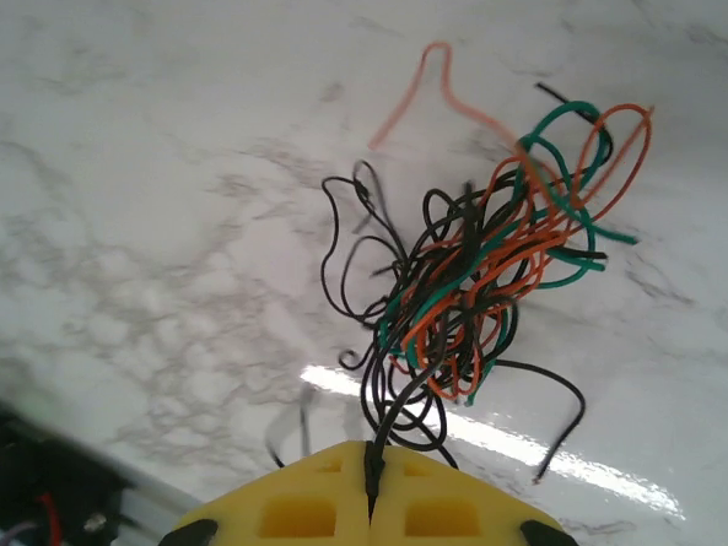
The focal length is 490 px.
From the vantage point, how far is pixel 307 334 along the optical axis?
0.926ft

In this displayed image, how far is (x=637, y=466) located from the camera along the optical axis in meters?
0.222

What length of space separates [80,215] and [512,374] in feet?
1.013

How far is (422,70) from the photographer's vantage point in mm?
246

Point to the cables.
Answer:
(467,285)

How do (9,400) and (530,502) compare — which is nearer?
(530,502)

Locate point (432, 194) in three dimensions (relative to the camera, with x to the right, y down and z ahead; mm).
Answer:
(35, -40, 248)

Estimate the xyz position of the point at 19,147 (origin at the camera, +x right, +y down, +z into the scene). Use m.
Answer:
(-0.257, -0.094, 0.363)

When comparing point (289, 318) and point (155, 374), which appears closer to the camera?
point (289, 318)

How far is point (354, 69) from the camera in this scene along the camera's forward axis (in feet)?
0.851

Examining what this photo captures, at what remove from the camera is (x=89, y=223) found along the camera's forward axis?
0.342 m

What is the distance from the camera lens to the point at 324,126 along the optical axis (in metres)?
0.268

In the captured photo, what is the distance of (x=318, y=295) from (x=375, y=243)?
1.79 inches

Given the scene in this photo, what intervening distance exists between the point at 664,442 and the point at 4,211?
462 mm

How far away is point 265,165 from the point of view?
0.284 meters

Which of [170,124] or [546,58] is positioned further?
[170,124]

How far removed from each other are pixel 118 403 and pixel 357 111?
0.264 meters

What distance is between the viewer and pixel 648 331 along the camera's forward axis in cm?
21.6
